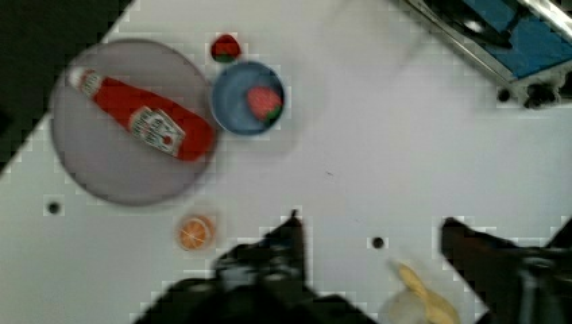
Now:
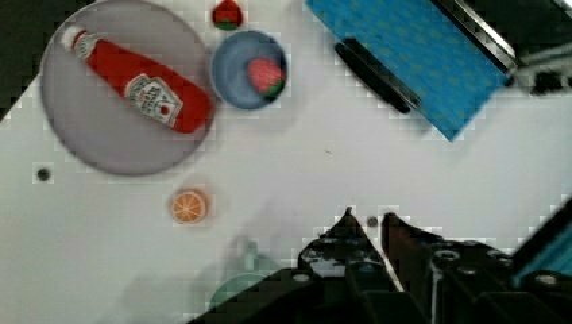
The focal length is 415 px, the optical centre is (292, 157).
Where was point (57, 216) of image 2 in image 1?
[68, 248]
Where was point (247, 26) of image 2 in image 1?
[247, 58]
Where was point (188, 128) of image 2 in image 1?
[189, 158]
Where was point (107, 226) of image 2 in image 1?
[117, 255]
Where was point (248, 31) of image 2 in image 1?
[248, 63]
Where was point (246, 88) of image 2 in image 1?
[246, 116]
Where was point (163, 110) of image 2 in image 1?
[166, 139]
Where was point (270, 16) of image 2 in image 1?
[266, 46]
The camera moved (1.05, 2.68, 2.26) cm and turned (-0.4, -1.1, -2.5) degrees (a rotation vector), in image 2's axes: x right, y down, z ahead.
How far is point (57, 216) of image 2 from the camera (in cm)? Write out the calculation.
In image 1: (68, 248)
Lens distortion: small
Without the rotation = (68, 248) rotated by (0.4, 1.1, 2.5) degrees = (75, 234)
Shift in x = 75 - 57 = 18 px
Pixels from centre = 75 - 292 = -217 px
Depth = (focal length * move right - pixels from centre * move ahead) / shift = (415 * 1.05 - (-217) * 2.26) / 18 = (435.75 - (-490.42)) / 18 = 926.17 / 18 = 51.5 cm
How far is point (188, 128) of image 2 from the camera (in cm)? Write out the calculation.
In image 1: (189, 158)
Lens distortion: small
Without the rotation = (189, 158) rotated by (0.4, 1.1, 2.5) degrees = (198, 151)
Shift in y = 151 - 128 = 23 px
Pixels from centre = 151 - 157 = -6 px
Depth = (focal length * move down - pixels from centre * move ahead) / shift = (415 * 2.68 - (-6) * 2.26) / 23 = (1112.2 - (-13.56)) / 23 = 1125.76 / 23 = 48.9 cm
